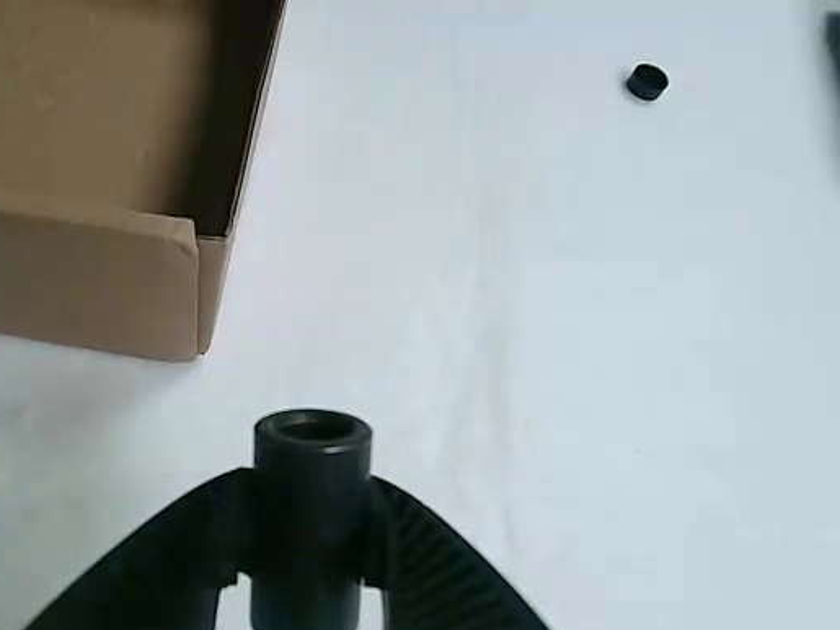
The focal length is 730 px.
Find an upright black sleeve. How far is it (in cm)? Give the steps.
Location: (313, 523)
Opposite edges: (258, 527), (370, 535)
Apparent size = √((370 − 258)² + (535 − 527)²) = 112 px
Physical size ≈ 2.0 cm
Depth = focal length × physical size / apparent size = 730 × 2.0 / 112 = 13.0 cm
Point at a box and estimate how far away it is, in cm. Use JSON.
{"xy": [43, 263], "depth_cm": 18.4}
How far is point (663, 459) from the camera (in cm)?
24.8
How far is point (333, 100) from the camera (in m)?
0.29
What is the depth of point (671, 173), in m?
0.31
